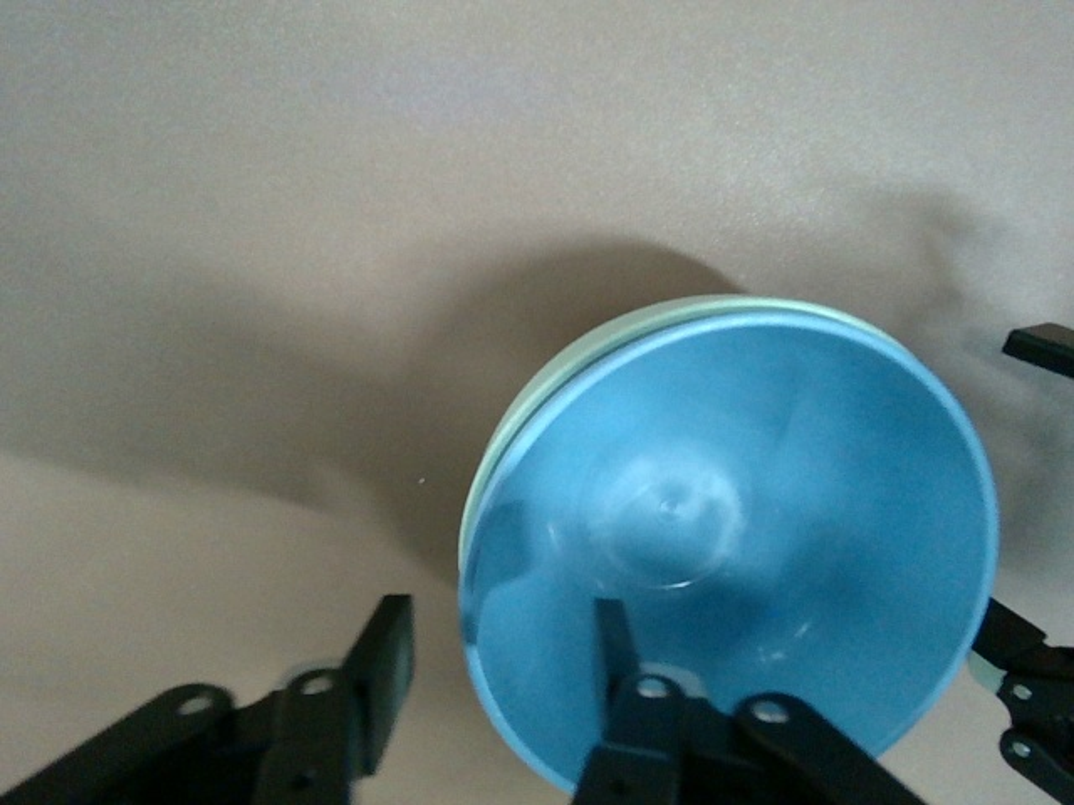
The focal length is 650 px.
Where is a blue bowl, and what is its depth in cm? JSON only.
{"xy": [739, 537], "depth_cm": 20.7}
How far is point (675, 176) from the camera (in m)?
0.18
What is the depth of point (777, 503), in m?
0.20
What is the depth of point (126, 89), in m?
0.16
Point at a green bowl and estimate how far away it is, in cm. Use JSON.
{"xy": [672, 316], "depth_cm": 13.5}
